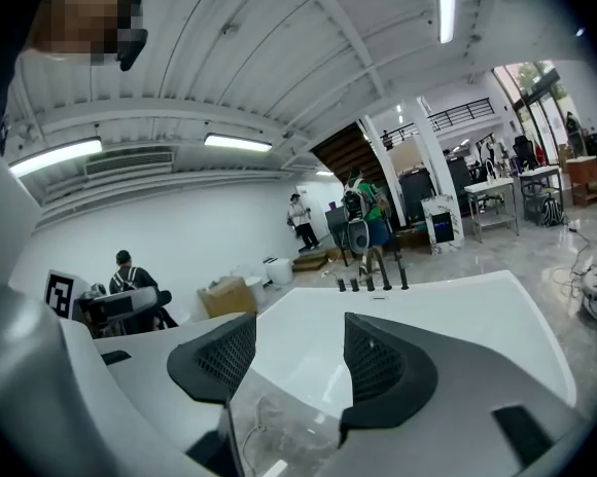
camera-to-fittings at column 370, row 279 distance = 0.87m
